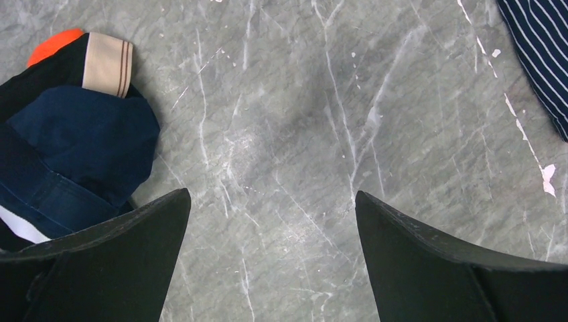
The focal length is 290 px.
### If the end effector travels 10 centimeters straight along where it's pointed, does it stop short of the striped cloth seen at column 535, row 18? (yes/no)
yes

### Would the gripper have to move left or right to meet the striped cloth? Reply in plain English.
Aligning the TCP with the striped cloth requires a shift to the right.

